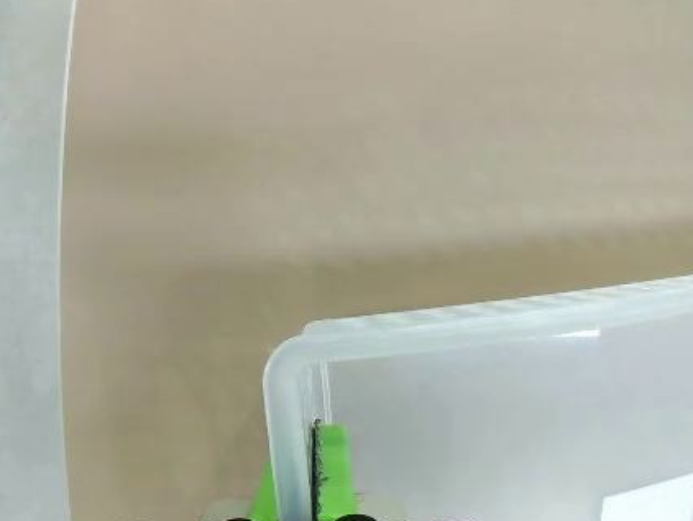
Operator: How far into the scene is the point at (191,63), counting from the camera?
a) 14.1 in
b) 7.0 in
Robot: b) 7.0 in
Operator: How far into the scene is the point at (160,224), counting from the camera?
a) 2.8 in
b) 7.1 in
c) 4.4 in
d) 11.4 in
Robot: b) 7.1 in
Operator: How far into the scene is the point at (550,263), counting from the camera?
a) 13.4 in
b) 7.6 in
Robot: b) 7.6 in
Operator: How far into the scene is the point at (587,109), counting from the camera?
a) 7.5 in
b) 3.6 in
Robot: a) 7.5 in
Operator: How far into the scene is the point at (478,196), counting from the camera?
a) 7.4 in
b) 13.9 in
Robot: a) 7.4 in
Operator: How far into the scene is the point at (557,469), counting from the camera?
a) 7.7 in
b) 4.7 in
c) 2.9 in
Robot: a) 7.7 in
